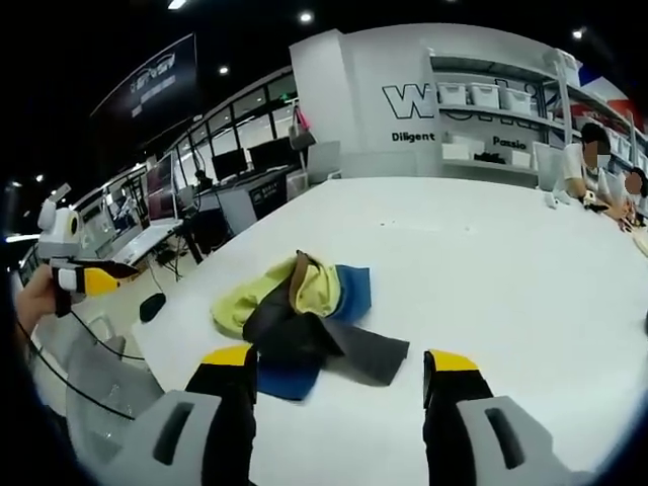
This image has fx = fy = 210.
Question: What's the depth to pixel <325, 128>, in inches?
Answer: Roughly 91.5in from the viewpoint.

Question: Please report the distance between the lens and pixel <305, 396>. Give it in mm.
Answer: Depth: 209mm.

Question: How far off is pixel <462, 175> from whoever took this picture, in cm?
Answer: About 198.6cm from the camera.

